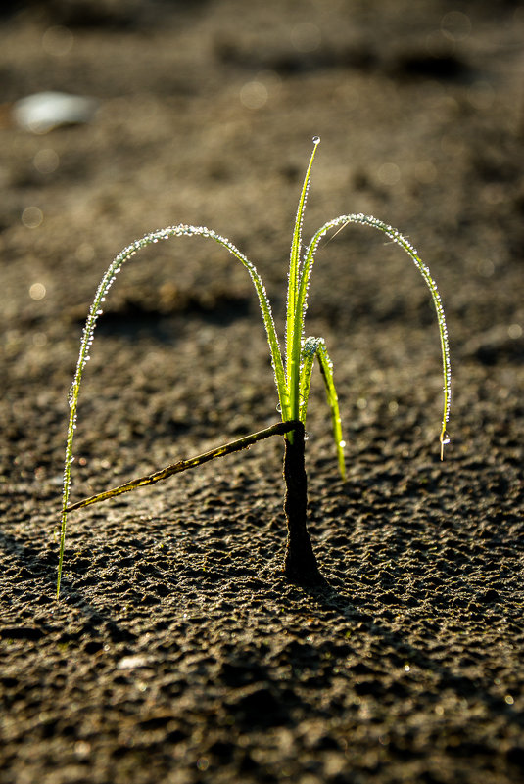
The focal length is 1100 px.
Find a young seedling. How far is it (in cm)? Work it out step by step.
Position in the image: (284, 379)
Edge pixels: (57, 594), (362, 214)
Size in the image = sqrt((362 - 57)**2 + (594 - 214)**2) = 487 px
Real size ~ 7.8 cm
Distance = focal length * real size / size in the image = 1100 * 7.8 / 487 = 17.6 cm
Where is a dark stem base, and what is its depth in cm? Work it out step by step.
Position in the image: (298, 519)
Edge pixels: (294, 431), (304, 585)
Size in the image = sqrt((304 - 294)**2 + (585 - 431)**2) = 154 px
Real size ~ 2.7 cm
Distance = focal length * real size / size in the image = 1100 * 2.7 / 154 = 19.3 cm
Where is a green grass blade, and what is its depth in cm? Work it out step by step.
Position in the image: (98, 311)
Edge pixels: (57, 596), (230, 244)
Size in the image = sqrt((230 - 57)**2 + (596 - 244)**2) = 392 px
Real size ~ 6.2 cm
Distance = focal length * real size / size in the image = 1100 * 6.2 / 392 = 17.4 cm
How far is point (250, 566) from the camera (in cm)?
19.8
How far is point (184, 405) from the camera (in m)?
0.275
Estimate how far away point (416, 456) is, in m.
0.245
